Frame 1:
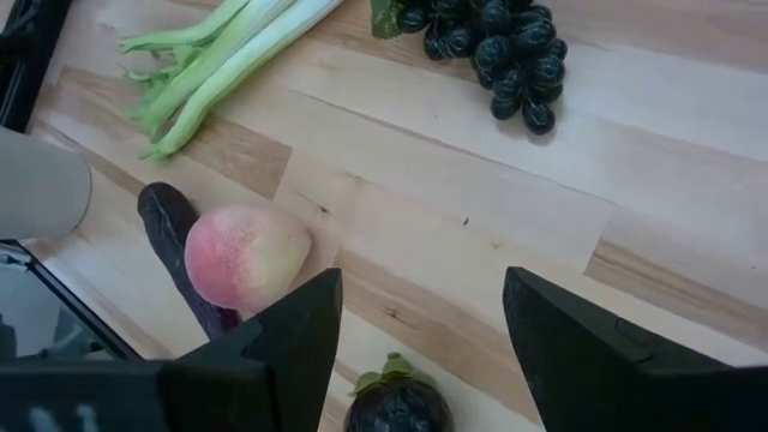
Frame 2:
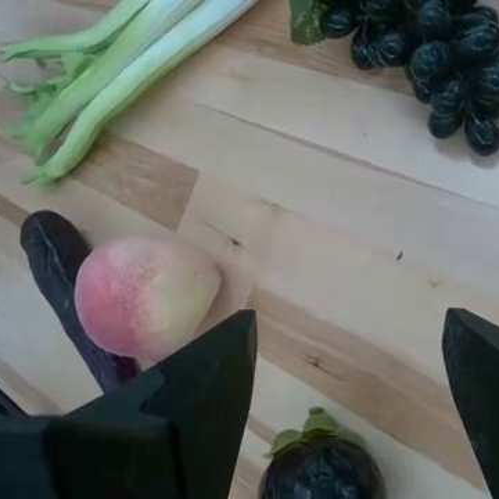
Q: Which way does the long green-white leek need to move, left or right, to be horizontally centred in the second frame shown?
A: right
